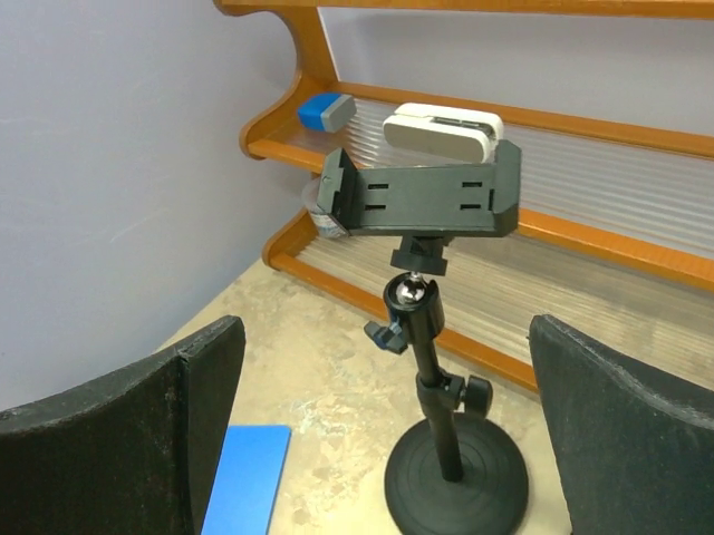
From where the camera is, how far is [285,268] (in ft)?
1.916

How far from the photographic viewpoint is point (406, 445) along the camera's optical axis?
0.393 meters

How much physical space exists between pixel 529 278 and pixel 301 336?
249mm

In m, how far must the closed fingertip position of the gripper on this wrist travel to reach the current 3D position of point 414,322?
0.077

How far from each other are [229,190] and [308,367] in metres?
0.231

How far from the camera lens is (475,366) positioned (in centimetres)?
44.2

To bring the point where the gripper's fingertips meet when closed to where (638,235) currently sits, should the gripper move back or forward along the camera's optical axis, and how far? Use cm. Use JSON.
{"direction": "forward", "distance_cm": 16.8}

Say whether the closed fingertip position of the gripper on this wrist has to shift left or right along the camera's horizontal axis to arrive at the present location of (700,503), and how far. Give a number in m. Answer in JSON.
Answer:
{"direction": "right", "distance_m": 0.040}

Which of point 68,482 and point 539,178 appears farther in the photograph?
point 539,178

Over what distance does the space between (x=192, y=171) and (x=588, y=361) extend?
505 millimetres

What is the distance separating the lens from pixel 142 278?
21.29 inches

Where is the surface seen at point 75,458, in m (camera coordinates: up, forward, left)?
(-0.028, 0.072, 0.041)

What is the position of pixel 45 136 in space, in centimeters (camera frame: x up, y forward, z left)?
(11.2, 43.3, 26.6)

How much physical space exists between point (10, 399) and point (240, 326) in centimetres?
47.1

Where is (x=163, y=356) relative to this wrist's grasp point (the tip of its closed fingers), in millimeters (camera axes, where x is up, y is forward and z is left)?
(-2, -40, 51)

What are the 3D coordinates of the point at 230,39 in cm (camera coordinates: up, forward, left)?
(23.6, 51.3, 13.0)

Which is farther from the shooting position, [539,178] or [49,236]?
[49,236]

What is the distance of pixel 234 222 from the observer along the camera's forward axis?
59.8 cm

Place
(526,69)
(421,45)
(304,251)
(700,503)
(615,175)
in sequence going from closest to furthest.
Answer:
(700,503)
(615,175)
(526,69)
(421,45)
(304,251)

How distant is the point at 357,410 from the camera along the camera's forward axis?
444 millimetres

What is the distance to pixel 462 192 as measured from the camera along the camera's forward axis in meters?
0.177

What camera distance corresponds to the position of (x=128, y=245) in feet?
1.697

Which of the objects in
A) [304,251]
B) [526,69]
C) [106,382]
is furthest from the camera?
[304,251]

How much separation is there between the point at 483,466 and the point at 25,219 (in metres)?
0.441

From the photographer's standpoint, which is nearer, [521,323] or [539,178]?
[539,178]

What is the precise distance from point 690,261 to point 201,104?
18.25 inches

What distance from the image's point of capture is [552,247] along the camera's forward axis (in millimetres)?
512
